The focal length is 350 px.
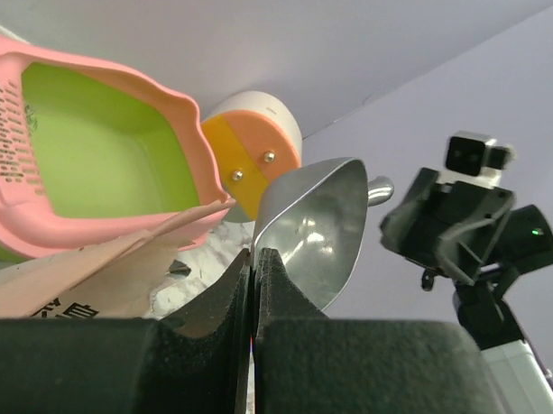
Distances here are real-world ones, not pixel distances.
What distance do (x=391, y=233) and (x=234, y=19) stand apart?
0.493m

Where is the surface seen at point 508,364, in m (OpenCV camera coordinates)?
(0.263, 0.179, 0.395)

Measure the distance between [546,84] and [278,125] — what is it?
623mm

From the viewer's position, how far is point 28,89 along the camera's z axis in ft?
1.580

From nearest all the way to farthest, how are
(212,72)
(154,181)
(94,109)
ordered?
1. (94,109)
2. (154,181)
3. (212,72)

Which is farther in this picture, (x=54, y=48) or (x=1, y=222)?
(x=54, y=48)

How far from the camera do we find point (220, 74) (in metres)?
0.728

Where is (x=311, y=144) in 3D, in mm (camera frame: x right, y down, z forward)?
(100, -178, 1017)

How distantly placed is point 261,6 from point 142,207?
15.99 inches

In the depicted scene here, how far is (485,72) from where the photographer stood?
0.846 meters

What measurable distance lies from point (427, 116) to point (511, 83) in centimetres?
19.0

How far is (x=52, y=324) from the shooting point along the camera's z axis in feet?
0.107

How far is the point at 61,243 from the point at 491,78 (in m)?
0.940

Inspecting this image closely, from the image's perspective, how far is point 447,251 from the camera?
302mm

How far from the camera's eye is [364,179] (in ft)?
0.708

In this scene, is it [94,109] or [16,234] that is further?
[94,109]

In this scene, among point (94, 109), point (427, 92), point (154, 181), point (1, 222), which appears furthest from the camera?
point (427, 92)

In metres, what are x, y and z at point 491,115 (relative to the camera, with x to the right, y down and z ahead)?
(0.500, -0.212, 0.821)

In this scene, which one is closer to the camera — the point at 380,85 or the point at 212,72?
the point at 212,72

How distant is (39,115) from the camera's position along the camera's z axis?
0.504 m

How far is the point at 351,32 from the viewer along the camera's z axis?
72.8 cm

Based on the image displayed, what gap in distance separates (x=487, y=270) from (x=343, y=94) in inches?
24.23

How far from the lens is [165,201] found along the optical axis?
2.136 ft
